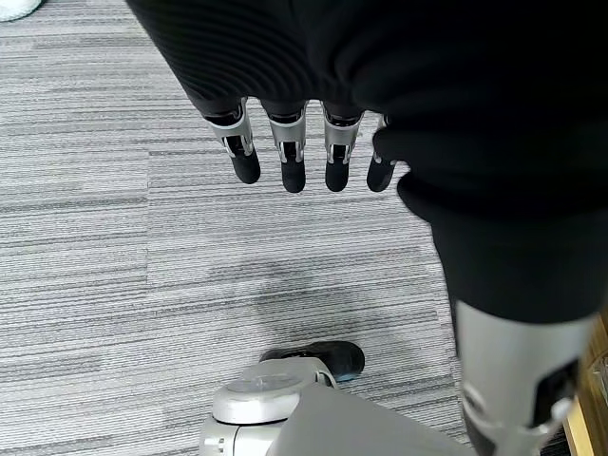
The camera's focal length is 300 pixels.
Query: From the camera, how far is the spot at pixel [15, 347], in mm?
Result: approximately 476 millimetres
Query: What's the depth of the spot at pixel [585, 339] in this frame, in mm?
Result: approximately 66 millimetres
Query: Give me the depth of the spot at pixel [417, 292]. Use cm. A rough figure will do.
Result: approximately 59 centimetres
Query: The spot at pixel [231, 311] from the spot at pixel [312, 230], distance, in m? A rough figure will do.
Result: approximately 0.21 metres
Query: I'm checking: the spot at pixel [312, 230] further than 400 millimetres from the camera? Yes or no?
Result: yes
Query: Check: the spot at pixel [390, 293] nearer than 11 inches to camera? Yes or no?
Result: no
